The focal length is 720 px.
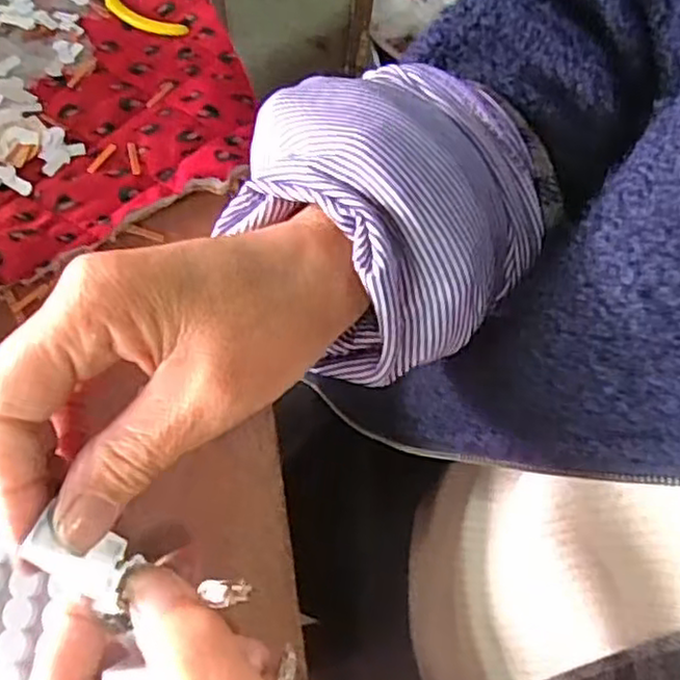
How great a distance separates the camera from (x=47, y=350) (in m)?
0.19

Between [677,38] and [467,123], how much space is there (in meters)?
0.09

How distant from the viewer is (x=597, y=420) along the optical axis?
267mm

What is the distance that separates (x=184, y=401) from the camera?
0.20 m

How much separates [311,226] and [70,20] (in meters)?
0.31

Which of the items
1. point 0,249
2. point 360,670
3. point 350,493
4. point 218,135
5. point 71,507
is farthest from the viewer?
point 350,493

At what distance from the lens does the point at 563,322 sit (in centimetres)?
25.6

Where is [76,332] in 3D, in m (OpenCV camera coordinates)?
(-0.074, -0.002, 0.195)

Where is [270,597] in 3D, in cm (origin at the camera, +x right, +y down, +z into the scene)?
(-3.1, 11.2, 32.1)

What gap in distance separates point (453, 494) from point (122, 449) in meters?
0.25

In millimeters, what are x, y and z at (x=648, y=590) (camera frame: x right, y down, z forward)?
(107, 87, 270)

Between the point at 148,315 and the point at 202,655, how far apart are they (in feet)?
0.31

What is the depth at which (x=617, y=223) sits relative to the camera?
23.4 cm

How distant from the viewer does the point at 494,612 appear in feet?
1.18

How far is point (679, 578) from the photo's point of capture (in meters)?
0.26

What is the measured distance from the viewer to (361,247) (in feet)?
0.74

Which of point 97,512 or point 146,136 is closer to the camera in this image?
point 97,512

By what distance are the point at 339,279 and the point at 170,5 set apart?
1.036 feet

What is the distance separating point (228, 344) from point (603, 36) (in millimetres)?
201

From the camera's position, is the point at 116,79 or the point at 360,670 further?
the point at 360,670

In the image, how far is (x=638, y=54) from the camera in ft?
0.96

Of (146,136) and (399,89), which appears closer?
(399,89)

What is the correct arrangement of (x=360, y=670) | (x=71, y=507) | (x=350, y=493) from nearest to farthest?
(x=71, y=507) → (x=360, y=670) → (x=350, y=493)
